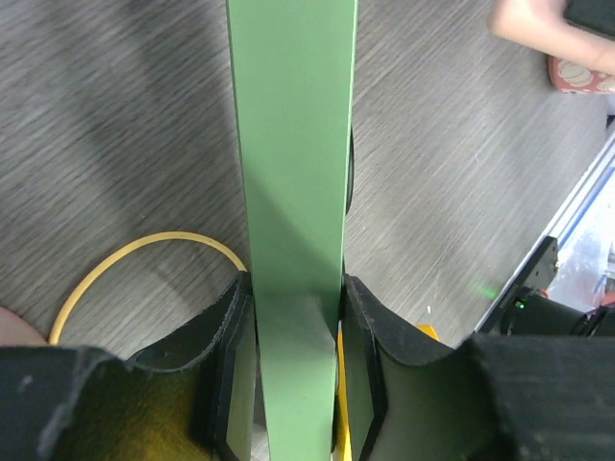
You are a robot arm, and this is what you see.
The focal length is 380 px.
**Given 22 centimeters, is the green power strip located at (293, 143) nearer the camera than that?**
Yes.

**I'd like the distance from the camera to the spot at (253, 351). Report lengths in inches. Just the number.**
4.7

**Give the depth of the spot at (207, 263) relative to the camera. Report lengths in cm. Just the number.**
17.1

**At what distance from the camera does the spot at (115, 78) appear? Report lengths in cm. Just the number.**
12.8

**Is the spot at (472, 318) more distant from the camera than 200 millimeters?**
Yes.

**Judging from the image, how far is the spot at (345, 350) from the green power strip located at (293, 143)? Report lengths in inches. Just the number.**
2.5

